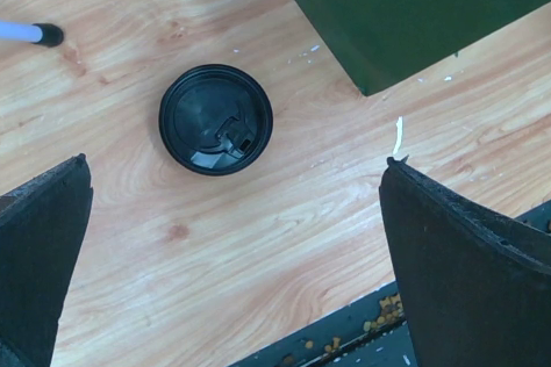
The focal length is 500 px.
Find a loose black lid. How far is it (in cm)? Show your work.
Position in the image: (215, 119)
Endpoints: (175, 160), (255, 80)
Size in the image = sqrt((255 - 175)^2 + (160 - 80)^2) = 113 px
True size ≈ 9.3 cm
Depth = focal length * true size / size in the image = 500 * 9.3 / 113 = 41.2 cm
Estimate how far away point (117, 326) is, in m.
0.402
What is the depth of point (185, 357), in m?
0.403
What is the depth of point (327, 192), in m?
0.432
